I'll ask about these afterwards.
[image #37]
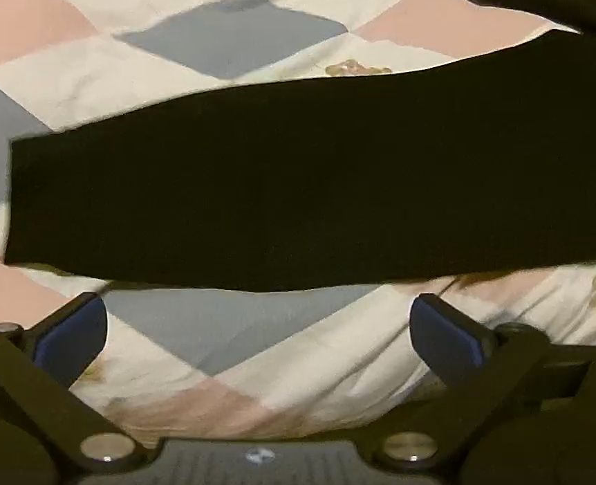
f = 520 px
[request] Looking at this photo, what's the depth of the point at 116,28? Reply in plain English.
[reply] Its depth is about 0.459 metres.
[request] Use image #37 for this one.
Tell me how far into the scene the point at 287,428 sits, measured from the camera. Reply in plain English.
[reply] It's roughly 0.367 metres from the lens.
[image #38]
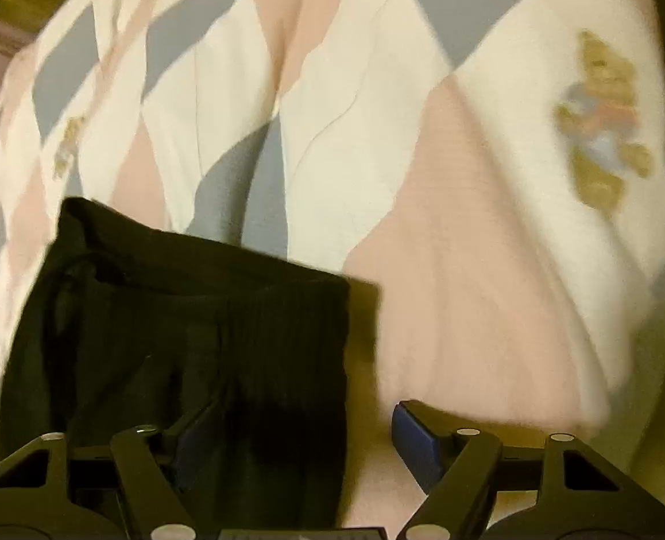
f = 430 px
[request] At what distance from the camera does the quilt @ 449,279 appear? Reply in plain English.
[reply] Around 0.149 metres.
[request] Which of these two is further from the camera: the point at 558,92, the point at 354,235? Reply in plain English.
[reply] The point at 354,235 is further.
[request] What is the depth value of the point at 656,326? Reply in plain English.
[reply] 0.126 metres.
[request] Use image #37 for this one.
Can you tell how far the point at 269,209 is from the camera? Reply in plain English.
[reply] Roughly 0.385 metres.
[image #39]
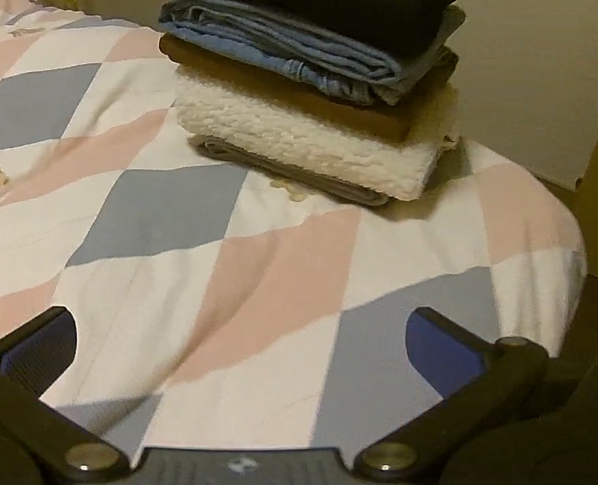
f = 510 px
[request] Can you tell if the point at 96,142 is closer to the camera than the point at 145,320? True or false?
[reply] false
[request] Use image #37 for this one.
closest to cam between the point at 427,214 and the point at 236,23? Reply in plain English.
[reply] Looks like the point at 427,214.
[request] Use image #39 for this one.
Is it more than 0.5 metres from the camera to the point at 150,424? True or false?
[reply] false
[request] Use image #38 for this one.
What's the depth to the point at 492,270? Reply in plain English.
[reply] The depth is 0.141 metres.
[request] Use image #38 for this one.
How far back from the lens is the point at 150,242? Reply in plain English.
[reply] I'd estimate 0.255 metres.
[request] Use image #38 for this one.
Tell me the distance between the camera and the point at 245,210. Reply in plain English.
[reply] 0.246 metres.
